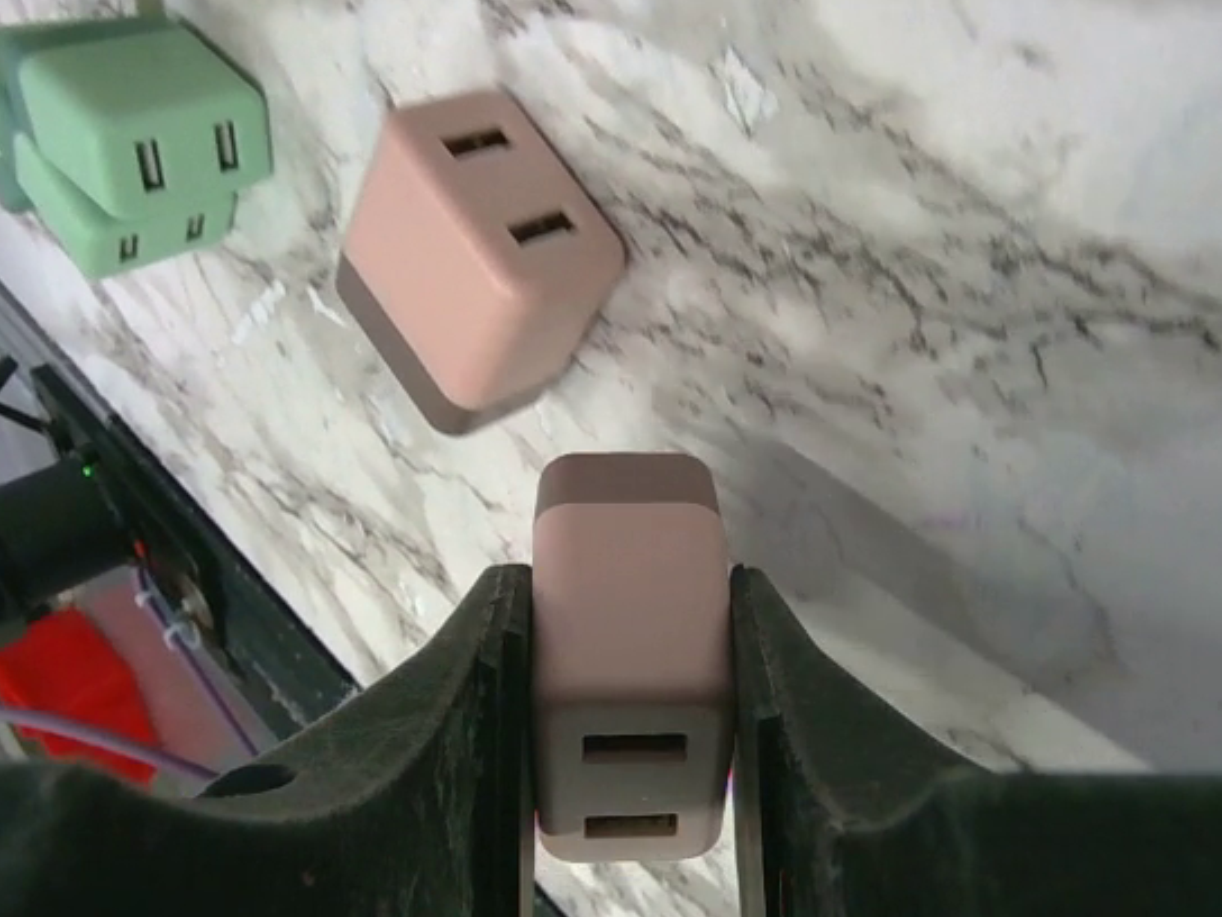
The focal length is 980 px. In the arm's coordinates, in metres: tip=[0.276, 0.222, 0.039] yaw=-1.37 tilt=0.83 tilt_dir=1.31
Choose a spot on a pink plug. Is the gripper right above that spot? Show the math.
Pink plug: pixel (627, 637)
Where the gripper would land: (756, 515)
Offset right in the image ≈ 0.017 m, ignoring height (the point only appears left of the landing spot because of the viewpoint)
Offset up in the image ≈ 0.012 m, ignoring height (the point only appears below the landing spot because of the viewpoint)
Image right, in the arm's axes = (cos(yaw), sin(yaw)) = (cos(-1.37), sin(-1.37)) = (0.199, -0.980)
Image up, in the arm's axes = (-sin(yaw), cos(yaw)) = (0.980, 0.199)
Move = offset right · image right + offset up · image up = 0.017 · (0.199, -0.980) + 0.012 · (0.980, 0.199) = (0.015, -0.014) m
Target = tip + move = (0.276, 0.222) + (0.015, -0.014) = (0.291, 0.208) m
Distance to move = √(0.015² + (-0.014)²) = 0.021 m
Lined up (within 0.02 m)? 0.021 ≥ 0.02, so no
